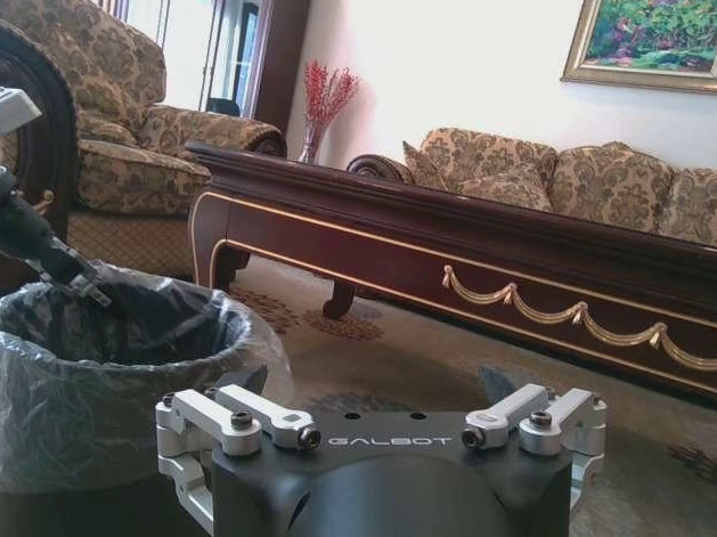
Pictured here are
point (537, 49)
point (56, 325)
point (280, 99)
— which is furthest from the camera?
point (280, 99)

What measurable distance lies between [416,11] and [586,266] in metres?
2.747

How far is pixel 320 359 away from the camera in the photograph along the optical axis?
1268 millimetres

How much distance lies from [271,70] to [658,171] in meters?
2.375

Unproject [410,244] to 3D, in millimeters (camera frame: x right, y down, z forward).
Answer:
(95, -44, 820)

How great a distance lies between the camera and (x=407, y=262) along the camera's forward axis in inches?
32.51

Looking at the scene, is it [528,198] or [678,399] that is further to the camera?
[528,198]

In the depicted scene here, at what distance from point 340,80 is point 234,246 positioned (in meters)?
2.421

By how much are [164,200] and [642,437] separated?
60.93 inches

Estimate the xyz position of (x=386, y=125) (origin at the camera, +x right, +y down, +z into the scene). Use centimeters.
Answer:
(19.1, -96.4, 302.5)

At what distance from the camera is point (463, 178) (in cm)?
247.4

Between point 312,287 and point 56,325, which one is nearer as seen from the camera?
point 56,325

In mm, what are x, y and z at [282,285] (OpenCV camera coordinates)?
(-343, 76, 2006)

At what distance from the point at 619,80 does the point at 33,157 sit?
271.2cm

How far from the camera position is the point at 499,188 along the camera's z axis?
225.6cm

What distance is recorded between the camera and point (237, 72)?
3.164 metres

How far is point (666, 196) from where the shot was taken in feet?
7.067

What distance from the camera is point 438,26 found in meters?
2.838

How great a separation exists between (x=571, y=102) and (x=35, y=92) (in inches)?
100.47

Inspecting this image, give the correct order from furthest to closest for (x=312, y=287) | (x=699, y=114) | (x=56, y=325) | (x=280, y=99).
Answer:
(x=280, y=99), (x=699, y=114), (x=312, y=287), (x=56, y=325)

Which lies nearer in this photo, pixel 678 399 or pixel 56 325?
pixel 56 325

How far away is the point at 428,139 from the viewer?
2.606 meters

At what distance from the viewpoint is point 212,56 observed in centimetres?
313.4
